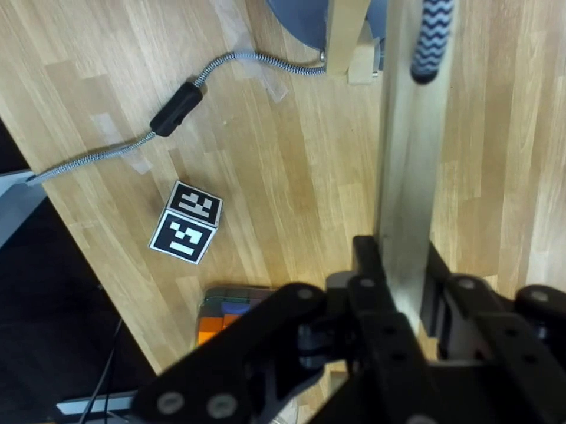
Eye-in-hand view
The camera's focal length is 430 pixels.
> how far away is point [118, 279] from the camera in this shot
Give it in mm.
544mm.
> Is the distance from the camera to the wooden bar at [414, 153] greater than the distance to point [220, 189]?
No.
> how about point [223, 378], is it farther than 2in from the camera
Yes.
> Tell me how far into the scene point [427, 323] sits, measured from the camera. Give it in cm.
14.1cm.
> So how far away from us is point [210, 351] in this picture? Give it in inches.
3.9in.
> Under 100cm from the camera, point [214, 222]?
Yes.
